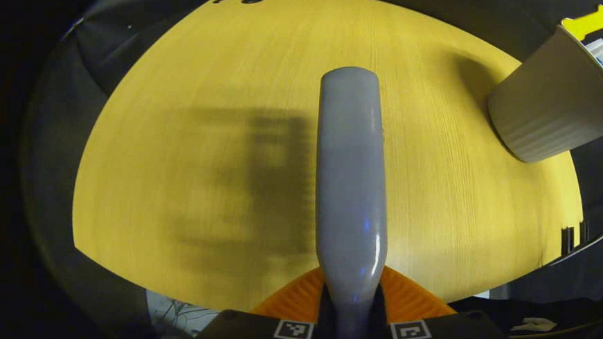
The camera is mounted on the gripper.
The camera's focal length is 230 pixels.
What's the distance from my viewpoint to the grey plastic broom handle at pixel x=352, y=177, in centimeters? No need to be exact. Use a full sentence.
The camera sees the grey plastic broom handle at pixel x=352, y=177 at a depth of 10 centimeters.

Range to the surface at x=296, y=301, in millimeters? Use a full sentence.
The surface at x=296, y=301 has a depth from the camera of 93 millimeters.

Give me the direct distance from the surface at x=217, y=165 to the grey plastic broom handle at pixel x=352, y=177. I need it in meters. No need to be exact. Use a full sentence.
The direct distance between the surface at x=217, y=165 and the grey plastic broom handle at pixel x=352, y=177 works out to 0.16 meters.

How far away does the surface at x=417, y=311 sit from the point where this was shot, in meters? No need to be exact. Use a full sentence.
The range from the camera to the surface at x=417, y=311 is 0.07 meters.

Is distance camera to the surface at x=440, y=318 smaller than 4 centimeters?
No

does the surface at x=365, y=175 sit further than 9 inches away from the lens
No

